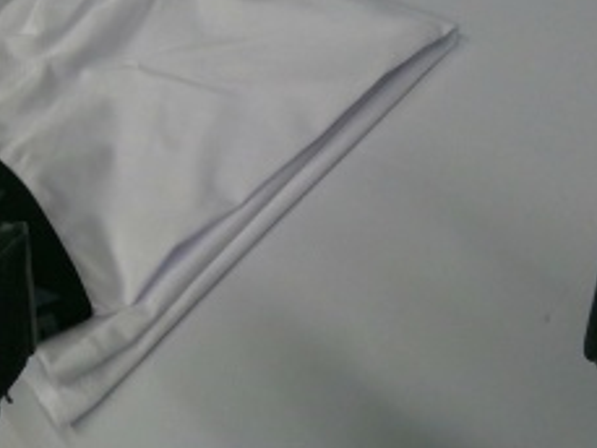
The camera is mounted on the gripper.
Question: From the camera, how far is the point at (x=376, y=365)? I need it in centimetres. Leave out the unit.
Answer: 16.6

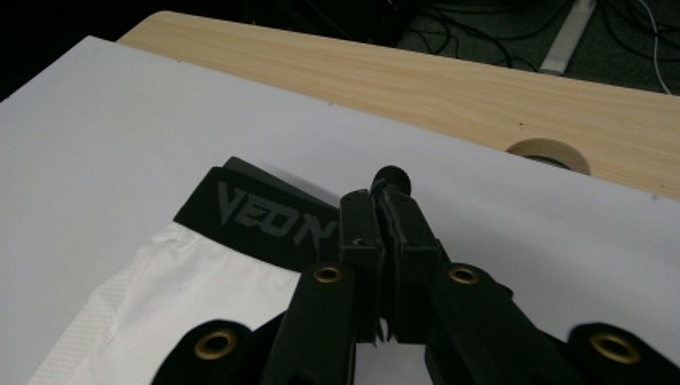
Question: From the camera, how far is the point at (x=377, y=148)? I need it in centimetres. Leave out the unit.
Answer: 22.5

